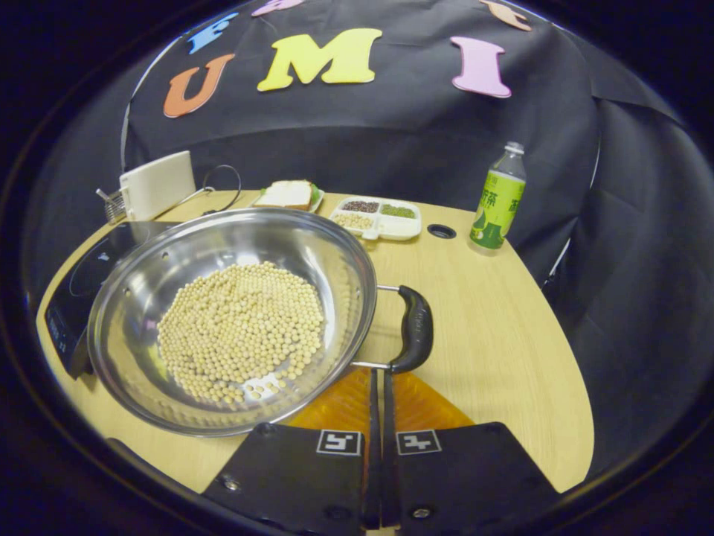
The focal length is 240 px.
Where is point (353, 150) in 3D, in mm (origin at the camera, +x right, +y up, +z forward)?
(-16, 367, 585)

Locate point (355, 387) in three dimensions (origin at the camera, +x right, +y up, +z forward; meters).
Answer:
(-0.002, -0.070, 0.110)

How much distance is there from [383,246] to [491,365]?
0.790ft

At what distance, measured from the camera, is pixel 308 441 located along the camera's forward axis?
0.198ft

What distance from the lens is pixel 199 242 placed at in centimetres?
25.4

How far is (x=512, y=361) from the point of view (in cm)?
18.3

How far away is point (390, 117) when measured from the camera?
1.685ft

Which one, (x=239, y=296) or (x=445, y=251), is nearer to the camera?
(x=239, y=296)

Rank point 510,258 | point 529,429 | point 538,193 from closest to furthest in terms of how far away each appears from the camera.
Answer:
point 529,429
point 510,258
point 538,193

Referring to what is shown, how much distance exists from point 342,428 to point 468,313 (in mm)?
213

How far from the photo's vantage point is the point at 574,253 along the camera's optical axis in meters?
0.535

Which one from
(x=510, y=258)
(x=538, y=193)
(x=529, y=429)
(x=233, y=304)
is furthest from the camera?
(x=538, y=193)

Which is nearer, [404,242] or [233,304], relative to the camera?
[233,304]

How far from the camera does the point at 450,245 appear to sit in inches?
14.58

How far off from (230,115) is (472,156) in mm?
764

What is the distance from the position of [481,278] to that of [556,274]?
650mm

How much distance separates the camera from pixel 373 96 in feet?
1.591

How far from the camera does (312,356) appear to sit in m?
0.181

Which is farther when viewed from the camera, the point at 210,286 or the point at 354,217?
the point at 354,217

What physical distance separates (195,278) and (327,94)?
0.623 meters

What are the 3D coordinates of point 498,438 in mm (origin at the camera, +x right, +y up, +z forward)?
(47, -67, 51)

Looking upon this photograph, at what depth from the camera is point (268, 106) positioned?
528mm

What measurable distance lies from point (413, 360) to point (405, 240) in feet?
0.924
